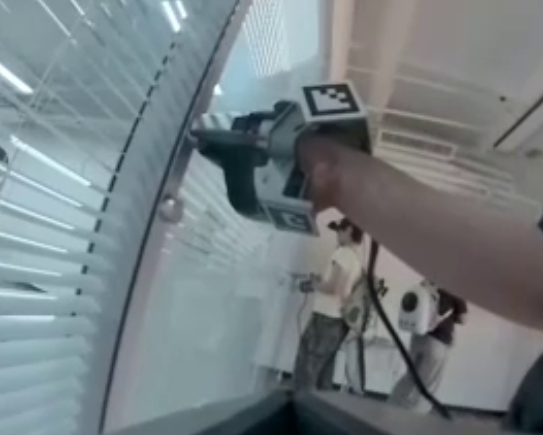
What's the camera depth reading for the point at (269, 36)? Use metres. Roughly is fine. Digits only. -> 0.72
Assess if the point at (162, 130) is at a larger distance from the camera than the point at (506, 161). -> Nope.
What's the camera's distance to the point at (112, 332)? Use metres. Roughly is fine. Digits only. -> 0.32
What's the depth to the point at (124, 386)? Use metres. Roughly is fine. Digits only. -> 0.32
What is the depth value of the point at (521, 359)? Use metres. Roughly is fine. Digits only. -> 3.26
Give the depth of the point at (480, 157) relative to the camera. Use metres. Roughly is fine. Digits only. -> 3.83
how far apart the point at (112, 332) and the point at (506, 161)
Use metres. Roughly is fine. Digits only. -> 4.90
